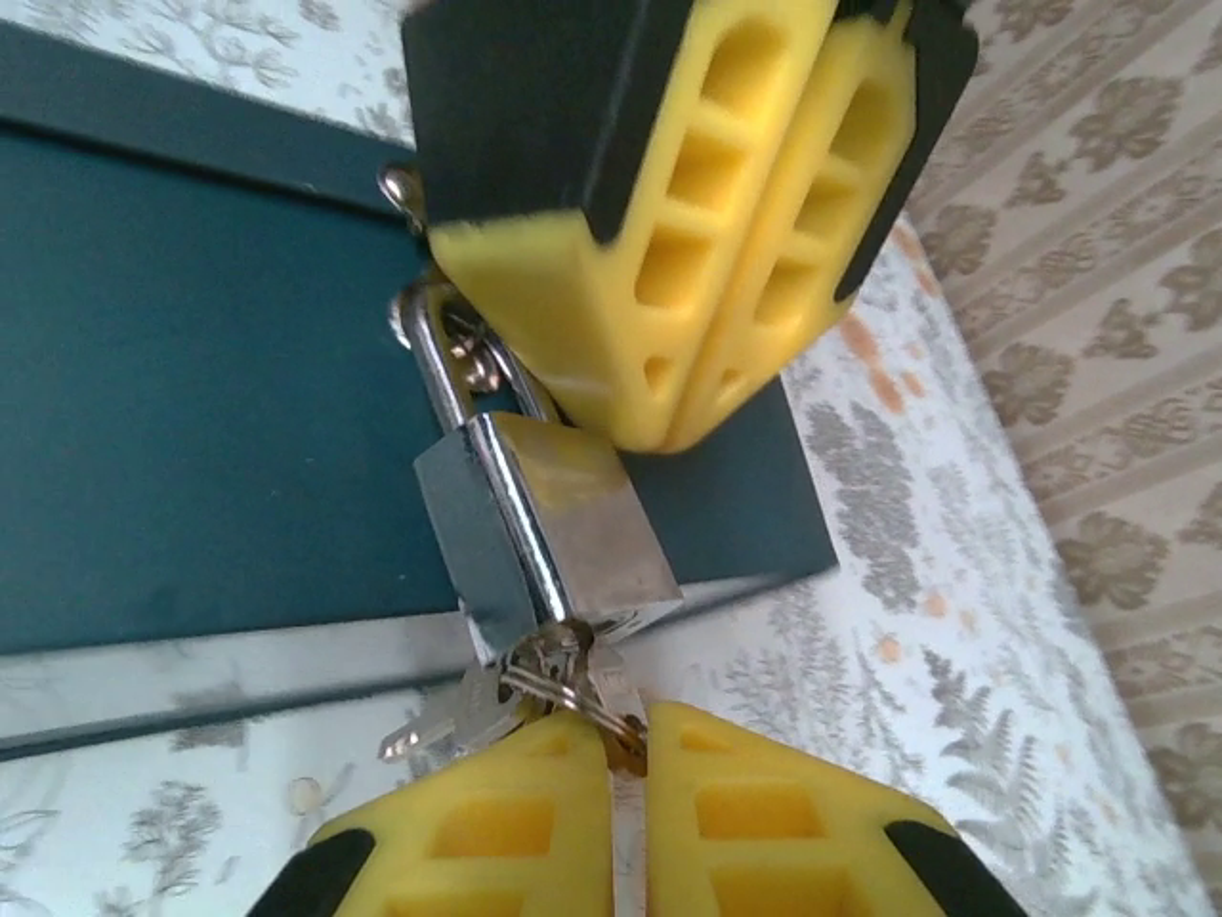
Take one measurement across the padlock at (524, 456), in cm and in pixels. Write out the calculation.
Physical size ~ 2.4 cm
Edges: (422, 493), (591, 433)
Size in the image = sqrt((591 - 422)**2 + (493 - 433)**2) = 179 px
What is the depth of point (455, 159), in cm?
9.2
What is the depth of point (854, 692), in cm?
32.7
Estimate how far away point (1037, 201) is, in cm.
57.1
